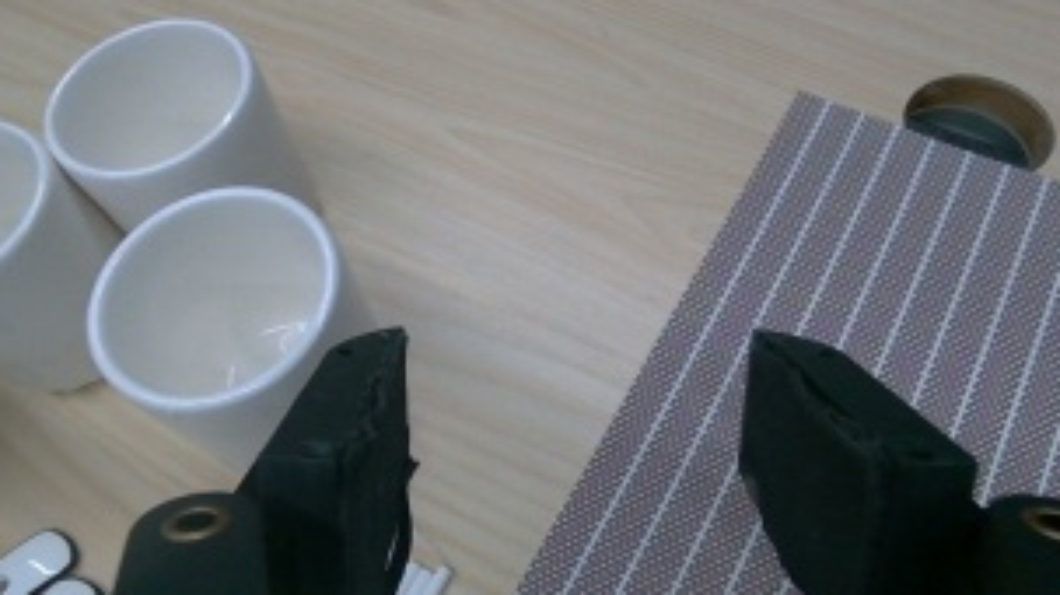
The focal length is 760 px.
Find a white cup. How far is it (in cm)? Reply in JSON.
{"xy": [162, 117], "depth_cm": 24.9}
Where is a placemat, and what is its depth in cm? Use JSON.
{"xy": [1033, 306], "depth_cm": 23.6}
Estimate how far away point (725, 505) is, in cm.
21.7
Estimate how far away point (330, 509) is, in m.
0.073
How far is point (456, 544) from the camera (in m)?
0.219
